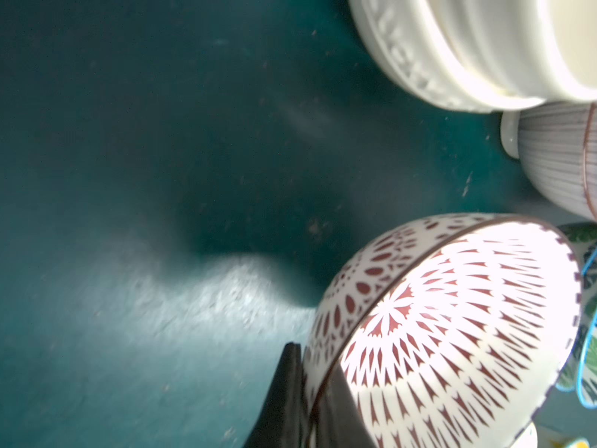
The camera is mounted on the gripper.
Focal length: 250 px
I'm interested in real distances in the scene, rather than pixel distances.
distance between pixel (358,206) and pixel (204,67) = 3.8 inches.
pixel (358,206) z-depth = 5.5 inches.
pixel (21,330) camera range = 4.2 inches.
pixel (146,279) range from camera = 4.6 inches.
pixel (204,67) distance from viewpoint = 4.0 inches.
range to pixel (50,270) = 4.1 inches.
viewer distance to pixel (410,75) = 3.4 inches.
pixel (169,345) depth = 5.0 inches.
